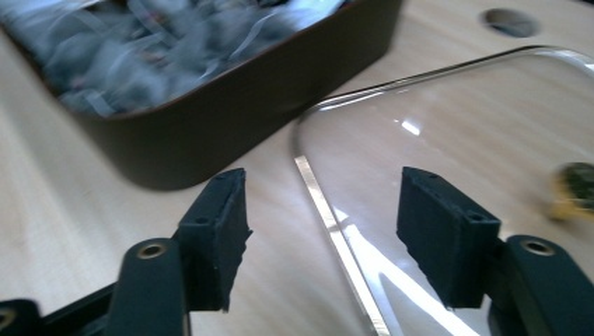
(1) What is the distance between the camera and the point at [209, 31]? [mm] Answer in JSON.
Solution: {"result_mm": 173}
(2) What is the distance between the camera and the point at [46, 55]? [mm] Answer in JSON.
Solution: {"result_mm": 161}
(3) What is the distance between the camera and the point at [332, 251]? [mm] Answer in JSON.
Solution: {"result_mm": 158}
